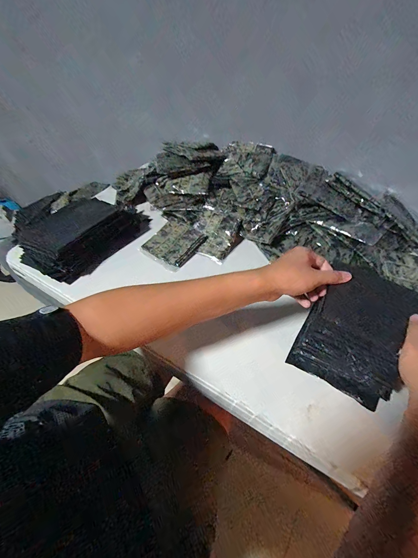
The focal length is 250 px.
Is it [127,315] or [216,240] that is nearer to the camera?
[127,315]

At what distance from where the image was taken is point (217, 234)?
63.2 cm

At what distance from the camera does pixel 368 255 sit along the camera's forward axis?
514 millimetres

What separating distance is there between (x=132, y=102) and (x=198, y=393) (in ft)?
2.179

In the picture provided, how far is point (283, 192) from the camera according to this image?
0.572 meters

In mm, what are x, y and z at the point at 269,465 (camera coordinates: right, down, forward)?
(219, 675, 893)

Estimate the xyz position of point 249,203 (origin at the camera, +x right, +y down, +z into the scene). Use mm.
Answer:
(100, -188, 614)

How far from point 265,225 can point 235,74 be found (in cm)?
41.5

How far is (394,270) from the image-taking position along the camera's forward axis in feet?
1.634

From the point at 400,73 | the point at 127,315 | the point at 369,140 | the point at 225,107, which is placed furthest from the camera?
the point at 225,107

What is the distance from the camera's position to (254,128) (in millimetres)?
797

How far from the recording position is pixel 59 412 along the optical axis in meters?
0.425

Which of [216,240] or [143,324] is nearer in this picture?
[143,324]

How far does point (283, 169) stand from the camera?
584 mm

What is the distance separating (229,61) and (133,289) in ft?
2.079

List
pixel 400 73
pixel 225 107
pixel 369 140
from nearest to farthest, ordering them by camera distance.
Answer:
pixel 400 73, pixel 369 140, pixel 225 107

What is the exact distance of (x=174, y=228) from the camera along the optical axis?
2.181 ft

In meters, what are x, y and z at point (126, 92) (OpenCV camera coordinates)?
(-0.157, -0.353, 0.467)

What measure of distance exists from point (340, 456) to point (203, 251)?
1.543 ft

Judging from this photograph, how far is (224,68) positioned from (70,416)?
2.765 ft

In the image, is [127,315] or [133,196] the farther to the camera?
[133,196]

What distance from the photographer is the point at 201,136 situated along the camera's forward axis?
776 millimetres

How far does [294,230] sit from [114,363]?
551mm
